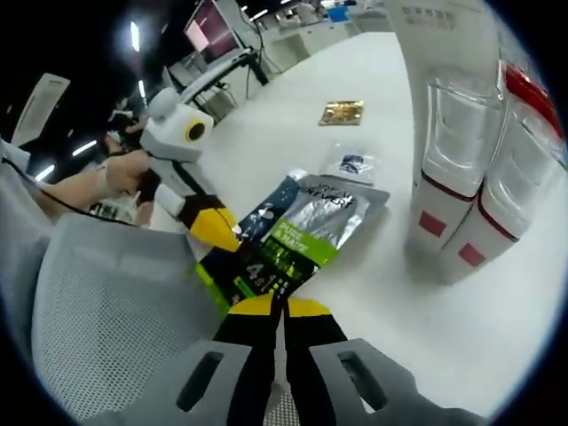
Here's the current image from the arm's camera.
**Question:** How far from the surface at <311, 258> is the surface at <392, 143> in centimeters?
**Answer:** 15.5 centimetres

**Question:** What depth does the camera see the surface at <311, 258> at in centimeters?
**Answer:** 13.7 centimetres

**Question:** Need depth of the surface at <268, 217> from the camera. Measure in centimeters.
**Answer:** 18.2 centimetres

**Question:** Find the depth of the surface at <392, 143>. Measure in centimeters.
**Answer:** 17.2 centimetres

